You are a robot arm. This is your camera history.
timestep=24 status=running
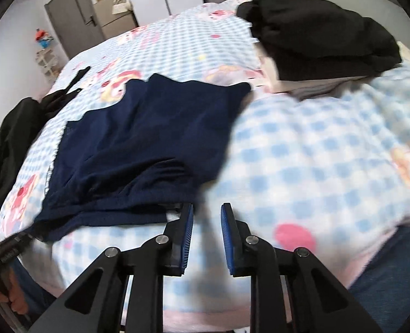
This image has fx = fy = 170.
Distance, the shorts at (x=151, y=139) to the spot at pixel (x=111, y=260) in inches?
5.4
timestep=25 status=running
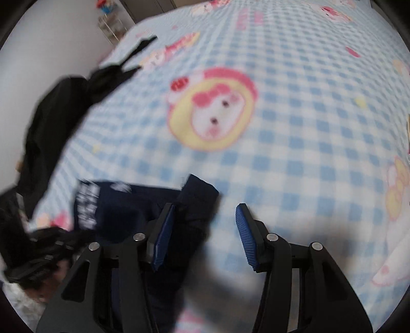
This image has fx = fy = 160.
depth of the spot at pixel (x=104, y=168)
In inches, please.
7.4
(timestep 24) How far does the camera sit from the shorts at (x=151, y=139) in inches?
6.9
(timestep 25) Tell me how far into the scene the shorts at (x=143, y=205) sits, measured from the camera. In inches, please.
5.2
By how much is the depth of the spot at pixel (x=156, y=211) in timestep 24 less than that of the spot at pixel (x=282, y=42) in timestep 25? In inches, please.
2.2
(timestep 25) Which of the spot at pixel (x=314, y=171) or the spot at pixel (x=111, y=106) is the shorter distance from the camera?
spot at pixel (x=314, y=171)
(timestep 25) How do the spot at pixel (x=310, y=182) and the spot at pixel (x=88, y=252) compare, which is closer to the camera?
spot at pixel (x=88, y=252)
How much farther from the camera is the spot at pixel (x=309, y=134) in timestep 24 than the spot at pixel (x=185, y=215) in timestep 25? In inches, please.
1.0
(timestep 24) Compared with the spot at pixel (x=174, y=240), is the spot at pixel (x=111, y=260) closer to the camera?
yes
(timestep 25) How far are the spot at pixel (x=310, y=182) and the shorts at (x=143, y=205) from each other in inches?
5.7
